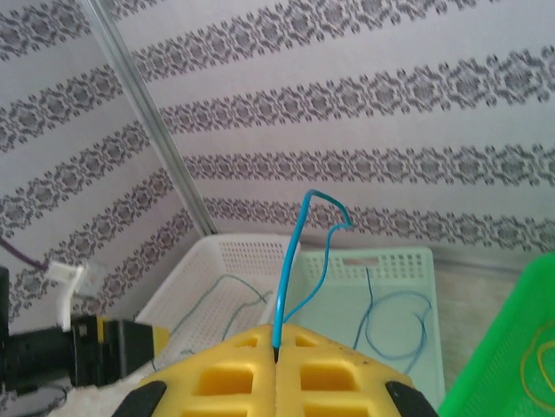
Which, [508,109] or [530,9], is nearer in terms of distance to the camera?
[530,9]

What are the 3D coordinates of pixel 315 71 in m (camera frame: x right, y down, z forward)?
(0.066, -0.235, 0.602)

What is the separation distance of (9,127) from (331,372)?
0.781 meters

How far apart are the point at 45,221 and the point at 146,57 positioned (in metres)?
0.413

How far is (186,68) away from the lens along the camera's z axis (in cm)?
74.0

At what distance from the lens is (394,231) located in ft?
2.371

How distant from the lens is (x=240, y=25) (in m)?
0.621

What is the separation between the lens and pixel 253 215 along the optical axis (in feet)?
3.043

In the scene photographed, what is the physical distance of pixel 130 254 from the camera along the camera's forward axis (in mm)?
861

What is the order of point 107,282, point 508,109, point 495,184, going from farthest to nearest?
point 107,282
point 495,184
point 508,109

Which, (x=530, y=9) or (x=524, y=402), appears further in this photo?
(x=524, y=402)

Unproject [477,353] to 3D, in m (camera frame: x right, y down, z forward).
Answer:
(0.244, 0.177, 0.422)

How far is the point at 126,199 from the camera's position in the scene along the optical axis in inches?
33.17

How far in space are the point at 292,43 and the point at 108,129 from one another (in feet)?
1.538

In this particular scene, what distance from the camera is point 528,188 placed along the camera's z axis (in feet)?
1.774

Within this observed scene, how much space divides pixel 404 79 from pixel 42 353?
584mm

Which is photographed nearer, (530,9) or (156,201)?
(530,9)

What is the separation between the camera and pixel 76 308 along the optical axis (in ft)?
2.500

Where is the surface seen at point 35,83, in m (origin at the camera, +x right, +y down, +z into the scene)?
(-0.468, -0.241, 0.665)

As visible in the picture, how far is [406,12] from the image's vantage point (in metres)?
0.485

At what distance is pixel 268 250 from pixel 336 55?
0.402m

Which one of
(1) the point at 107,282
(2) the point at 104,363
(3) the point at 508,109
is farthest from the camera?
(1) the point at 107,282

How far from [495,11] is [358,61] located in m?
0.188
